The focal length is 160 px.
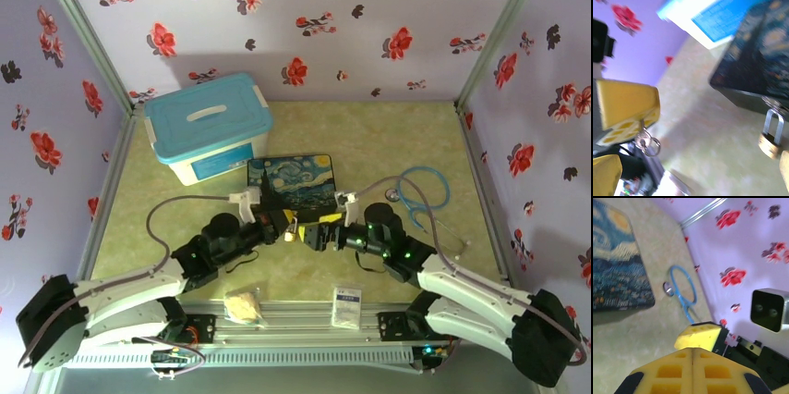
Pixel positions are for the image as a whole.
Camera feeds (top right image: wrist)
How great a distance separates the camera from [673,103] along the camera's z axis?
0.50m

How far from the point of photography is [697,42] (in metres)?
0.60

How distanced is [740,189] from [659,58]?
62.5cm

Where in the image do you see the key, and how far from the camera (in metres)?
[642, 139], 0.124 metres

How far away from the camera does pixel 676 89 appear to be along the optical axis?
532 millimetres

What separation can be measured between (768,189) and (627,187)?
0.37 m

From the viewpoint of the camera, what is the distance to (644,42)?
681 mm

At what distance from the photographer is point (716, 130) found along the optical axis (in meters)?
0.32

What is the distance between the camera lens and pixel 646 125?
0.14m

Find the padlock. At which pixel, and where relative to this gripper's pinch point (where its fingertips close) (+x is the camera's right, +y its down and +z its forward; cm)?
[770,141], offset (10.3, 2.3, 11.9)

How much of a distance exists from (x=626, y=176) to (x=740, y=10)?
0.48 m

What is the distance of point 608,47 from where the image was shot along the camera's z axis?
0.569 ft

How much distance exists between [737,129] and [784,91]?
138mm

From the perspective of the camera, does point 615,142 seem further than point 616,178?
Yes

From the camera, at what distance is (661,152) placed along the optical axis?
420 mm

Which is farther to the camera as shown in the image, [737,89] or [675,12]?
[675,12]

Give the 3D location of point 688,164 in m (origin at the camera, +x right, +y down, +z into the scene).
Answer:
(-0.005, 0.140, 0.332)

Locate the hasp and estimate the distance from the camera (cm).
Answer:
(774, 106), 18.9 cm

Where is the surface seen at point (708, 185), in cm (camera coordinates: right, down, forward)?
(3.0, 15.3, 27.6)

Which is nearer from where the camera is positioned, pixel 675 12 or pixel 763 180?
pixel 763 180
